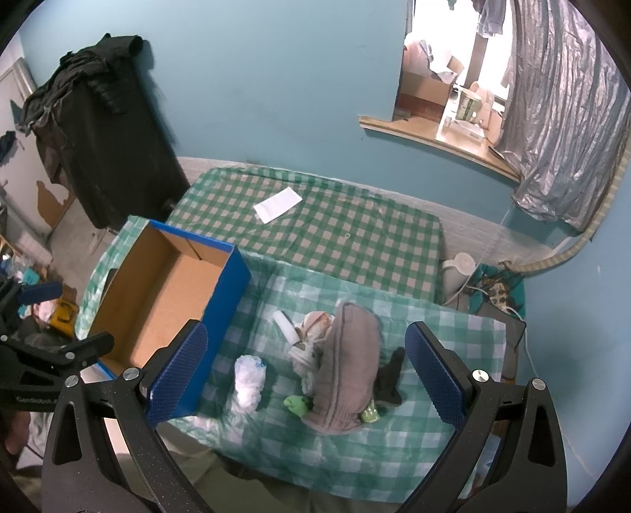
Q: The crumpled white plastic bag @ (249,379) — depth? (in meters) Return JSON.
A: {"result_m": 0.335}
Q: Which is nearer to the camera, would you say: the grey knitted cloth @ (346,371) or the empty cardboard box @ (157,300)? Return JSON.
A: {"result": "grey knitted cloth"}
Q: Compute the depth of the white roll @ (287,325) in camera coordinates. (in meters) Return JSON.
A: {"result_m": 0.412}
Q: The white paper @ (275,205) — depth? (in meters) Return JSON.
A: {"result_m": 1.006}
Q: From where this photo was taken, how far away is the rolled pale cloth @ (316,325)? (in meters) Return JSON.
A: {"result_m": 0.391}
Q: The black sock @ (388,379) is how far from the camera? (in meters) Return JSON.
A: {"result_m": 0.338}
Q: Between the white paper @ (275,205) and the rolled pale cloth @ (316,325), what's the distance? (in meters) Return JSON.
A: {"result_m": 0.712}
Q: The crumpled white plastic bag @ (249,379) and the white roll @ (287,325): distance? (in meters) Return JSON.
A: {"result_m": 0.118}
